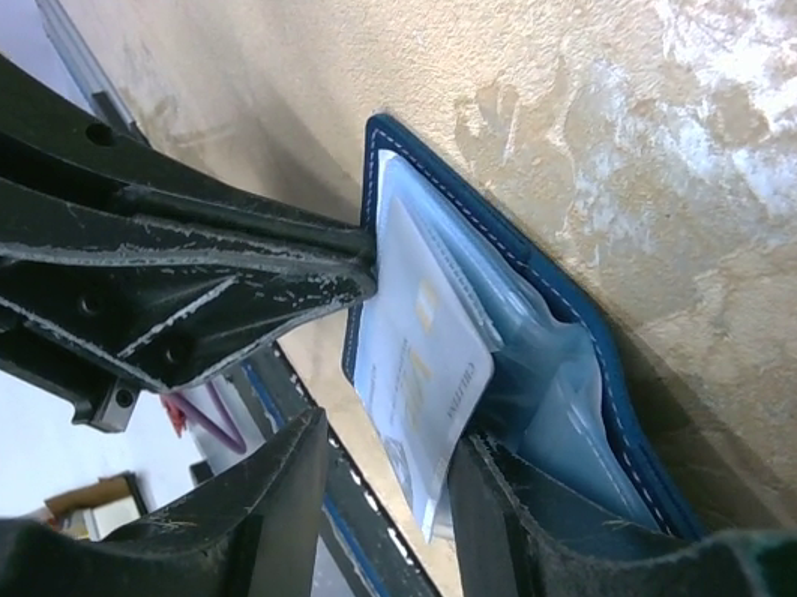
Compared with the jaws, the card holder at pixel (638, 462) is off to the right.
